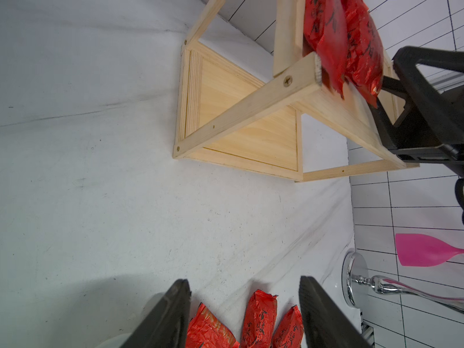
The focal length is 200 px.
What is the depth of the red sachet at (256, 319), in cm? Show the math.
Physical size ~ 5.2 cm
Opposite edges: (244, 317), (274, 322)
Size in pixels = sqrt((274 - 244)**2 + (322 - 317)**2) = 30 px
Depth = focal length * physical size / size in pixels = 200 * 5.2 / 30 = 34.7 cm
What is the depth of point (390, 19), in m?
0.416
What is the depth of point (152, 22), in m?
0.291
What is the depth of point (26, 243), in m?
0.184
